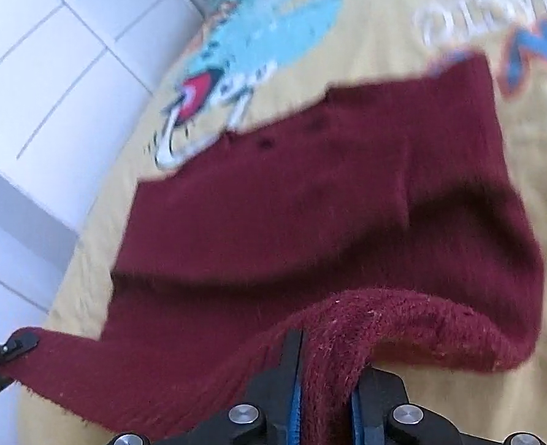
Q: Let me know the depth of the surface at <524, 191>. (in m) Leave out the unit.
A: 0.225
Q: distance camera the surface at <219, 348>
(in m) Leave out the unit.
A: 0.315
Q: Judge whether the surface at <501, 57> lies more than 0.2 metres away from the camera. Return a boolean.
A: true
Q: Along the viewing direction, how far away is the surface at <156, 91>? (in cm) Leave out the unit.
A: 111.4
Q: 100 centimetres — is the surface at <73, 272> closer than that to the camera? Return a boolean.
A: true
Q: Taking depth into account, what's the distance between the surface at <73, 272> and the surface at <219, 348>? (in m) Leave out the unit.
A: 0.539
